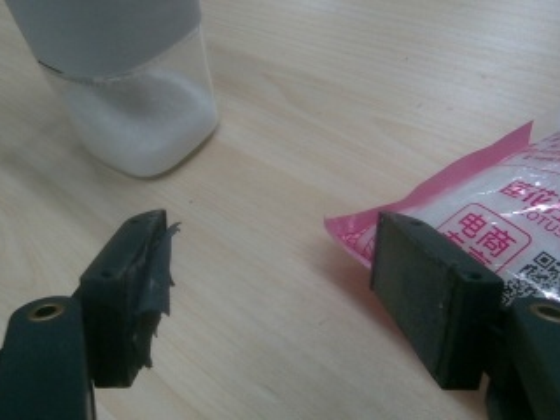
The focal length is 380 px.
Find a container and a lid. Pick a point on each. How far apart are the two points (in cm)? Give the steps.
Container: at (119, 49), depth ≈ 15.6 cm
Lid: at (93, 39), depth ≈ 14.9 cm
Offset across the image ≈ 0.9 cm
Depth offset = 15.6 − 14.9 = 0.7 cm
Straight-line distance = √(offset across the image² + depth offset²) = √(0.9² + 0.7²) = 1.1 cm
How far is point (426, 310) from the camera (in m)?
0.08
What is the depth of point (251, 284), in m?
0.17
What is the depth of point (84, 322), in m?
0.07
